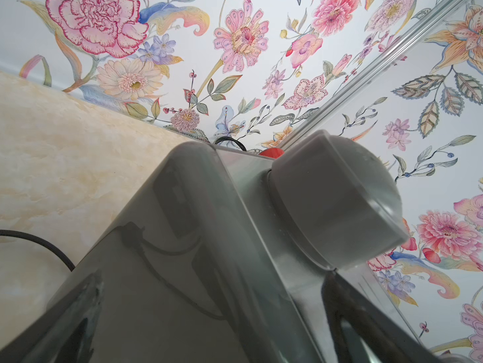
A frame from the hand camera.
The round grey knob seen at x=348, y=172 is where the grey coffee machine seen at x=207, y=279 has to end up. Which way does it move, left or right?
1. left
2. right
2

which vertical way in the frame should the gripper move to line up with the round grey knob?
1. up
2. down
1

